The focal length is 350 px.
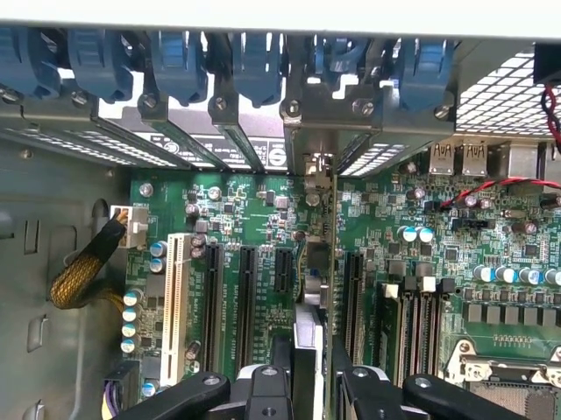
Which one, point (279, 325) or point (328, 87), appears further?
point (279, 325)

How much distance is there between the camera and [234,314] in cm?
20.7

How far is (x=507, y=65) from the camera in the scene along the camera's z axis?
98mm

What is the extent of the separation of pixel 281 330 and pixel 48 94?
0.545 ft

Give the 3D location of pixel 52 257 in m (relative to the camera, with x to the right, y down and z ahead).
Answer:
(-0.104, 0.020, 0.157)

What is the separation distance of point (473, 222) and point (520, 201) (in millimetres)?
34

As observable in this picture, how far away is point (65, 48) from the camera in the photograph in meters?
0.09

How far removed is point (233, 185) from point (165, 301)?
0.08 m

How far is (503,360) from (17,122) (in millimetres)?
258

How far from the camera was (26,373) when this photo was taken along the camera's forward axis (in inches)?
5.69

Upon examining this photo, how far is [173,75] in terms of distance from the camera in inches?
3.33

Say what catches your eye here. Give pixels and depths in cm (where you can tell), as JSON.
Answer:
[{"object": "braided yellowish cable", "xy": [84, 272]}, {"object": "gpu", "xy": [309, 289]}, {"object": "green motherboard", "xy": [263, 219], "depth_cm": 20.7}]

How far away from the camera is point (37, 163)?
0.14 meters

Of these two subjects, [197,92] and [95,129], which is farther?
[95,129]

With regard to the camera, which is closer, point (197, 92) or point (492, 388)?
point (197, 92)

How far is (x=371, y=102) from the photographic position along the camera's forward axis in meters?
0.10

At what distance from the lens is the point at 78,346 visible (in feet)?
0.59

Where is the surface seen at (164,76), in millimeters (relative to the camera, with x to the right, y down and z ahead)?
(-29, -34, 85)
